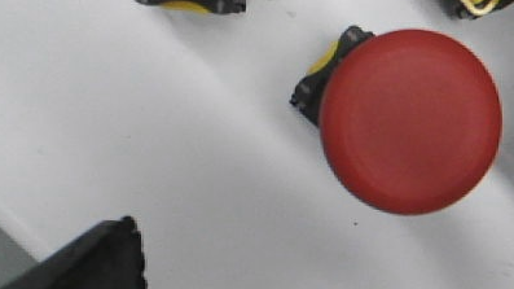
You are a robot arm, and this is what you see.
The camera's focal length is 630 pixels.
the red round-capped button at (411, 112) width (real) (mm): 37
